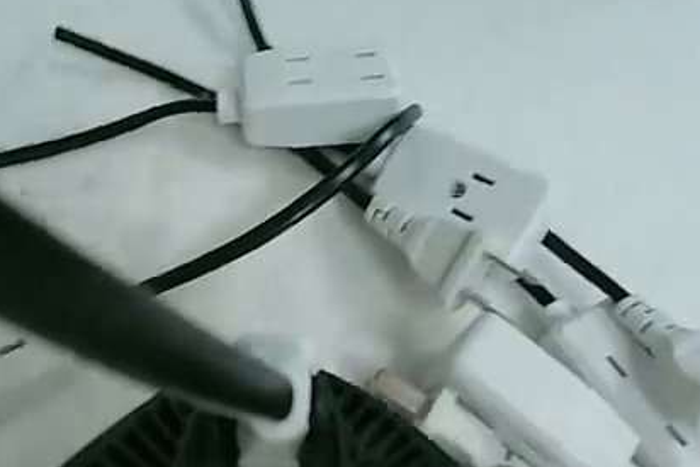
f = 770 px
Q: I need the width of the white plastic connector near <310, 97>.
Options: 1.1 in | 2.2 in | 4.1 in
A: 1.1 in
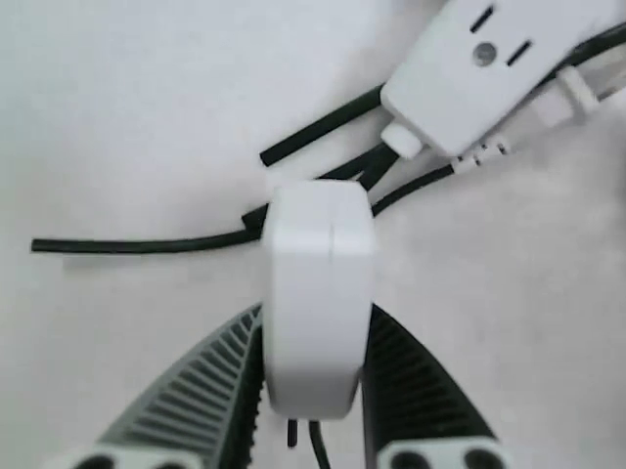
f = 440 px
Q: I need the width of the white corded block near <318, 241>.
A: 0.9 in
